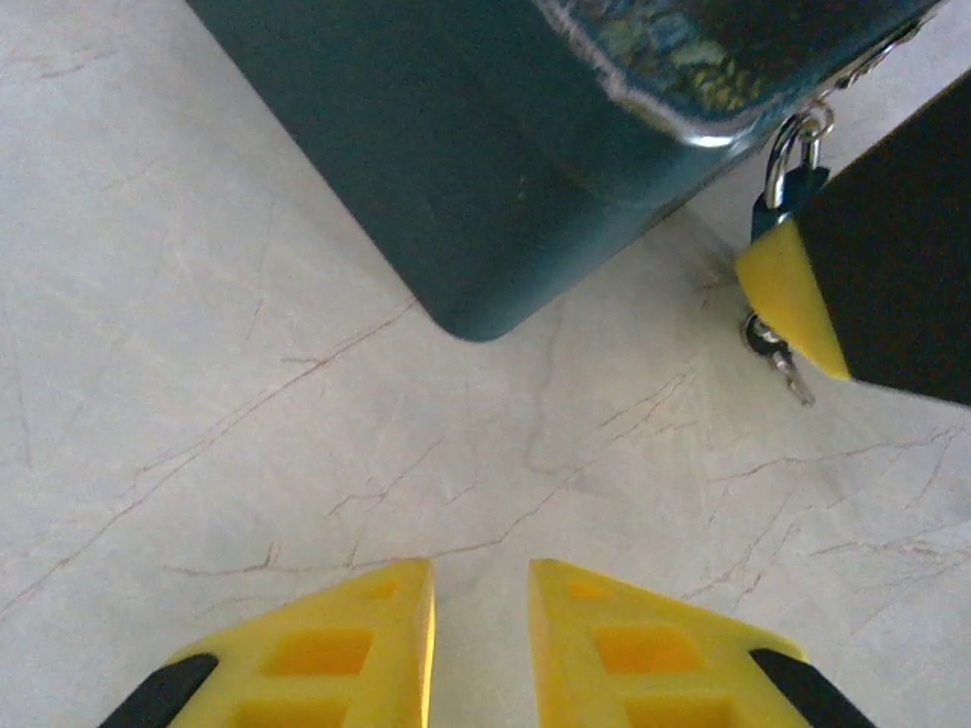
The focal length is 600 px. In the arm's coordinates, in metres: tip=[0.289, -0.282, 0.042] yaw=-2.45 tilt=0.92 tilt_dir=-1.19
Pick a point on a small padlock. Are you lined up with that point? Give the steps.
Small padlock: pixel (794, 188)
Going straight down, the gripper lands at: (435, 597)
Offset right in the image ≈ 0.079 m
Offset up in the image ≈ 0.093 m
Image right, in the arm's axes = (cos(yaw), sin(yaw)) = (cos(-2.45), sin(-2.45)) = (-0.770, -0.638)
Image up, in the arm's axes = (-sin(yaw), cos(yaw)) = (0.638, -0.770)
Move = offset right × image right + offset up × image up = 0.079 × (-0.770, -0.638) + 0.093 × (0.638, -0.770) = (-0.001, -0.122) m
New position = tip + move = (0.289, -0.282) + (-0.001, -0.122) = (0.288, -0.404) m
Distance to move = √((-0.001)² + (-0.122)²) = 0.122 m
Lined up (within 0.02 m)? 0.122 ≥ 0.02, so no
